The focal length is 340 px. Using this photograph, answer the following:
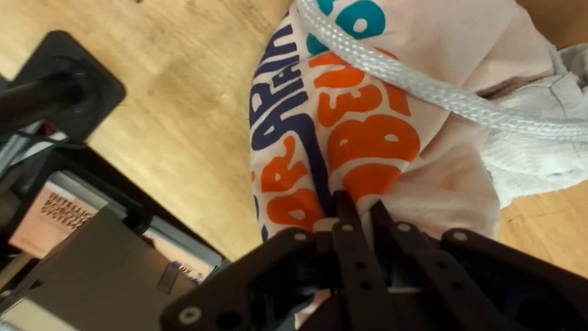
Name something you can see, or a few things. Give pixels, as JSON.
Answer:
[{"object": "white cord", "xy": [399, 76]}]

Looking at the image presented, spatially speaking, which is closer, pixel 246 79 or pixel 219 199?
pixel 246 79

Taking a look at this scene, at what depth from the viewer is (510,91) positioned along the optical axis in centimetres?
21.0

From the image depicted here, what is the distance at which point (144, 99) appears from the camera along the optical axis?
31.8 centimetres

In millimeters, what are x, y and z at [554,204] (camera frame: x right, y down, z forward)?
(278, 40, 362)

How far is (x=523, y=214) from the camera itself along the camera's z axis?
1.211ft

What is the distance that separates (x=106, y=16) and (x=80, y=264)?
574 millimetres

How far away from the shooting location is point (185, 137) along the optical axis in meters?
0.336

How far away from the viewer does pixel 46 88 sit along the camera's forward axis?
0.903ft

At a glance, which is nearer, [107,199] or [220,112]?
[220,112]

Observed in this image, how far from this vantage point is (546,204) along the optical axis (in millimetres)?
362

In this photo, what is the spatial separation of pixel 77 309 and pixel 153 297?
0.165 m

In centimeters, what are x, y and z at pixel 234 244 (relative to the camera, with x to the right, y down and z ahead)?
(-7.2, 9.2, 40.0)

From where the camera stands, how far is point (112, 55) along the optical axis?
30.0cm

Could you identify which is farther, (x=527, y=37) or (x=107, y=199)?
(x=107, y=199)

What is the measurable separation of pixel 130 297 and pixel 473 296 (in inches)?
31.01

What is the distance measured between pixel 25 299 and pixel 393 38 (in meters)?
0.704

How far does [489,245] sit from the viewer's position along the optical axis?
0.115 meters
